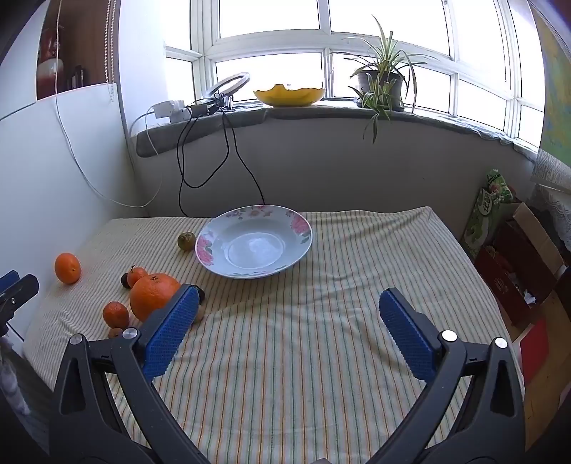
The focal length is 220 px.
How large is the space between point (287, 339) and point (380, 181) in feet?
1.665

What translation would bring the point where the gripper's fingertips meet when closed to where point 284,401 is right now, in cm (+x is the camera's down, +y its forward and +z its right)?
(12.6, 2.6, -0.3)

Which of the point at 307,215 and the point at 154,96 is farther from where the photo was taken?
the point at 154,96

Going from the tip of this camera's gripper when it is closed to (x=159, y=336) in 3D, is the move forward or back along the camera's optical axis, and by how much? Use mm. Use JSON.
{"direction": "back", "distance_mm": 64}

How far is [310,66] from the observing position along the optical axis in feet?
3.351

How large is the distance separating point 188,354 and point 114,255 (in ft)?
0.974

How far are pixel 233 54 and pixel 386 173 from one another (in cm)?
107.6

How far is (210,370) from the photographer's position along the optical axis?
18.0 centimetres

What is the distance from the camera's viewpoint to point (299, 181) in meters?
0.588

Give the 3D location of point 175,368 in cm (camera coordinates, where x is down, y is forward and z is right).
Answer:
(15.4, 17.8, -12.0)

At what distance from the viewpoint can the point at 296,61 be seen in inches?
39.63

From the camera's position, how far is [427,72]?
3.089ft

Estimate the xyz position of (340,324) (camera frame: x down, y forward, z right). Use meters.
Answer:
(0.110, 0.222, 0.060)

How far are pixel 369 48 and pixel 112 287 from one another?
1479 mm

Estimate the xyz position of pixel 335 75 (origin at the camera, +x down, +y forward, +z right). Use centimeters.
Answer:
(-86.9, 103.7, 27.9)

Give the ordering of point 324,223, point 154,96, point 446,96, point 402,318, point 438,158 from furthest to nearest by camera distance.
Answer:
point 446,96 → point 154,96 → point 438,158 → point 324,223 → point 402,318

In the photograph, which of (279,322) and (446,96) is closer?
(279,322)

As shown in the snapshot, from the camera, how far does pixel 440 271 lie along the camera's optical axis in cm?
26.5

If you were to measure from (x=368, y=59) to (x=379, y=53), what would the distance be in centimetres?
66.4

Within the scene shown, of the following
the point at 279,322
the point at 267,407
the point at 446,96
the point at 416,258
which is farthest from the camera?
the point at 446,96

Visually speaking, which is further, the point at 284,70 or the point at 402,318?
the point at 284,70

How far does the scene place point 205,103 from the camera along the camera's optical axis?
639mm

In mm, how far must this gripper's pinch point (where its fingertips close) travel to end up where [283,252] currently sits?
197

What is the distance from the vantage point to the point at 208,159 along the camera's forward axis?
0.557 metres

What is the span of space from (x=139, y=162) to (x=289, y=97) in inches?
19.45

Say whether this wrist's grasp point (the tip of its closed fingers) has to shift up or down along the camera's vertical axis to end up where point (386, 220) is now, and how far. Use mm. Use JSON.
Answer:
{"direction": "up", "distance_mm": 46}

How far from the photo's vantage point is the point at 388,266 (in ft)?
0.966
